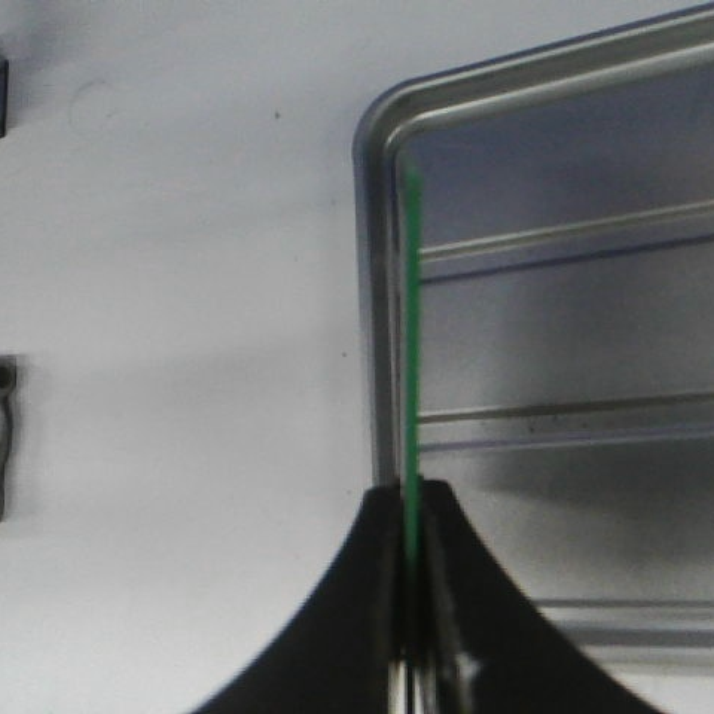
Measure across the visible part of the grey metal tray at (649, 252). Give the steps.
True span ≈ 15.4 cm
Edge pixels: (615, 31), (615, 662)
Apparent span = 662 - 31 = 631 px
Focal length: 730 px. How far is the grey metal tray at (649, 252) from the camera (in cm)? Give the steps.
Depth = focal length * true span / apparent span = 730 * 15.4 / 631 = 17.8 cm
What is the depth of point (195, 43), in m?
0.253
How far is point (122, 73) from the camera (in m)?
0.262
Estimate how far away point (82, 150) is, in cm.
26.0
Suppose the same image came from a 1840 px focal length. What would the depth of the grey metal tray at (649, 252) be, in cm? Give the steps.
Depth = focal length * true span / apparent span = 1840 * 15.4 / 631 = 44.9 cm
